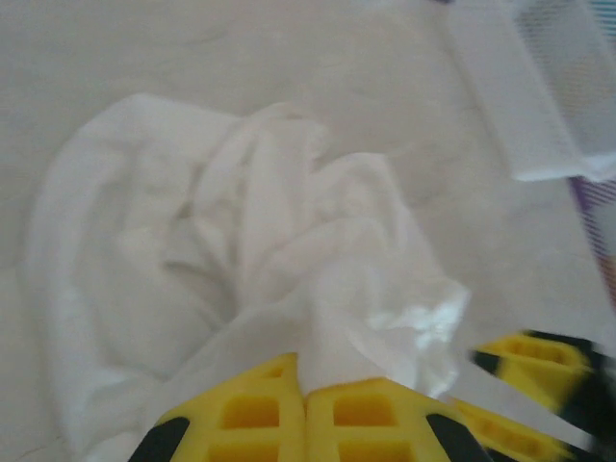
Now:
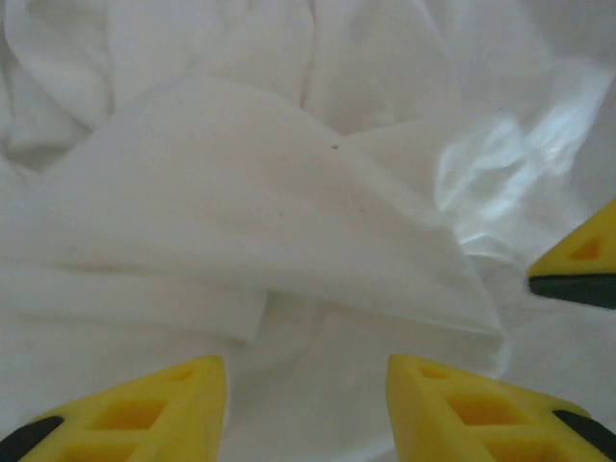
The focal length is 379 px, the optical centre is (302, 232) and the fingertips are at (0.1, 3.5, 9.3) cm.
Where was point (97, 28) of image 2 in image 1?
[232, 213]
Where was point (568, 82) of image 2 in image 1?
[449, 291]
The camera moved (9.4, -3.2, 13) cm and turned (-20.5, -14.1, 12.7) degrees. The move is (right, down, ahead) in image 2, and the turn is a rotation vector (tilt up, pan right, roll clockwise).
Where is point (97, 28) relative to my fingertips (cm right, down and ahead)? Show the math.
Match in image 1: (232, 213)
Lens distortion: small
With the camera's turn undone = (232, 213) rotated by (20.5, 14.1, -12.7) degrees = (306, 77)
Parallax in x = 306 - 97 = 209 px
Pixels from centre = 306 - 302 = 4 px
Depth = (focal length * move right - pixels from centre * move ahead) / parallax = (379 * 9.4 - 4 * 13) / 209 = (3562.6 - 52) / 209 = 3510.6 / 209 = 16.8 cm
Right of the camera ~ -9.2 cm
Down from the camera ~ -9.2 cm
From the fingertips = (right, down, depth) - fingertips = (-9.2, -9.2, 16.8) - (0.1, 3.5, 9.3) = (-9.3, -12.7, 7.5) cm
Is that point where the fingertips would close? no
